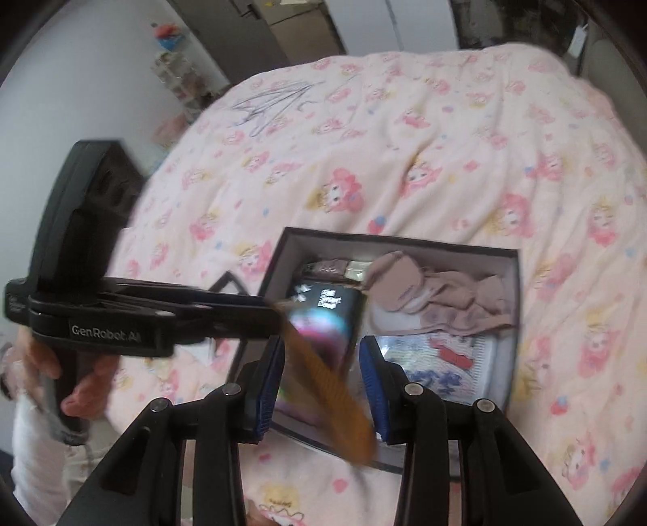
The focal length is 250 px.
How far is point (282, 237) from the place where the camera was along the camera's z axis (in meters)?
0.325

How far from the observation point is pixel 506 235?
0.291 metres

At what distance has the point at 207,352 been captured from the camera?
398 millimetres

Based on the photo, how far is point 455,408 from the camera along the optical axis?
0.209 feet

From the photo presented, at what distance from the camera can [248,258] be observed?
464 millimetres

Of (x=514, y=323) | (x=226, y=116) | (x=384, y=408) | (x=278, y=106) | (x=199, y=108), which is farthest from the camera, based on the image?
(x=199, y=108)

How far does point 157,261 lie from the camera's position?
1.816ft

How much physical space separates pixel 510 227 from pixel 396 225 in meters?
0.184

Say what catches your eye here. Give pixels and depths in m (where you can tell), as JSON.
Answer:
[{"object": "orange-brown comb", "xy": [324, 389]}, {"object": "printed pouch", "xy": [437, 356], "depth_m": 0.252}, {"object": "dark open box", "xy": [514, 291], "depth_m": 0.207}, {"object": "black packet", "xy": [324, 320], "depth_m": 0.315}]

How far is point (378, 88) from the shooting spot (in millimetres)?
561

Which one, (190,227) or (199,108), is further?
(199,108)

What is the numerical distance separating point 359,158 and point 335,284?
0.752 feet

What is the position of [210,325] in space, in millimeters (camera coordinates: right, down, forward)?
(-54, 25, 110)

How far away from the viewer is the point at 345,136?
0.505 metres

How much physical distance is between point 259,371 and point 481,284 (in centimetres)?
27.2

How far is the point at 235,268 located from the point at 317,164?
251 mm

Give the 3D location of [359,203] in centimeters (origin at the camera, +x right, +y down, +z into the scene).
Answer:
(6.0, -11.3, 38.7)
